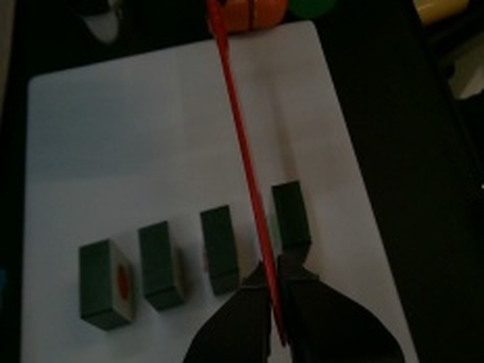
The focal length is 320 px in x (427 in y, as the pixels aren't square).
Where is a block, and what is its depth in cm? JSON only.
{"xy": [107, 286], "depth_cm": 17.2}
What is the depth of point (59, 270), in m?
0.20
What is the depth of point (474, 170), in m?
0.24
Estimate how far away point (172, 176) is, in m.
0.23
